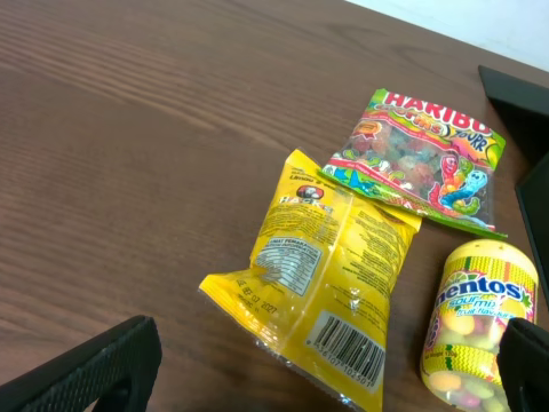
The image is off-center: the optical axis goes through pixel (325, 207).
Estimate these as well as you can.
**Question:** Estimate the yellow packet's position minus the fingertip point, component-wise along the camera axes x right, y down, z forward, in inches.
**Answer:** (-0.4, 0.5, 3.7)

